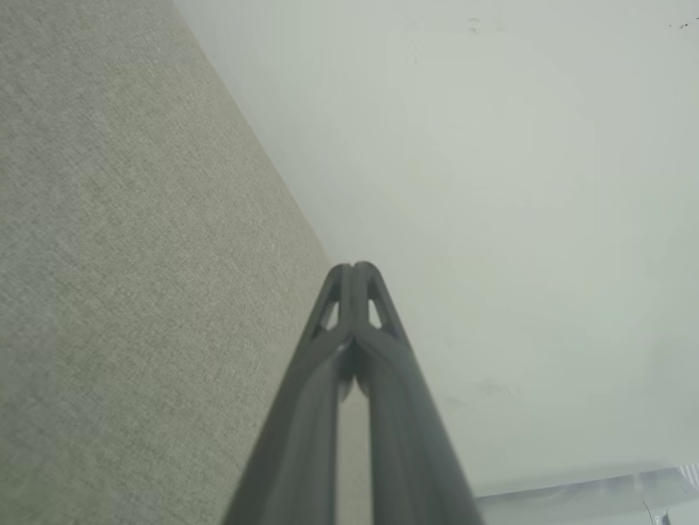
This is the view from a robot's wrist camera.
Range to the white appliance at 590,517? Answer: ~42.5 inches.
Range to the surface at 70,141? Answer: ~7.5 inches.
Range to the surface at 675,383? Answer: ~33.3 inches.
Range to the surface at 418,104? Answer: ~21.1 inches.
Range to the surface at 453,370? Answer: ~33.9 inches.
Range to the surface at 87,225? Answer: ~7.3 inches.
